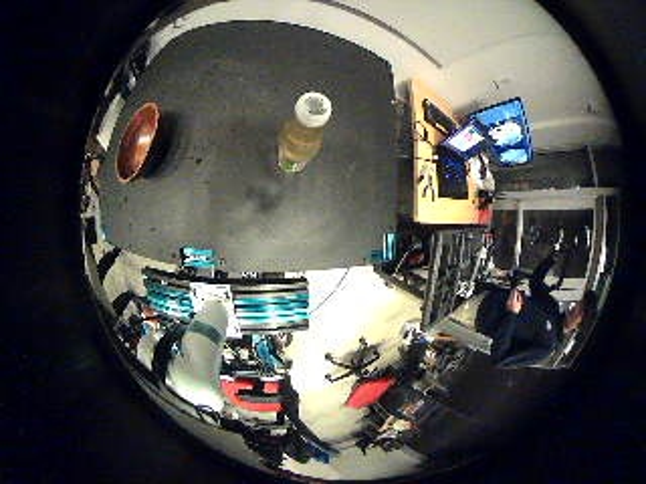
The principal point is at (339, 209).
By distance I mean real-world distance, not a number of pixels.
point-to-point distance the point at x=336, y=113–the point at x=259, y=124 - 9 inches
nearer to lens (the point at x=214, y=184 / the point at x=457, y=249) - the point at x=214, y=184
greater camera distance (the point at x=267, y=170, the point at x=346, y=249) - the point at x=346, y=249
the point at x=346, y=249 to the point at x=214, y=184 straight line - 15 inches
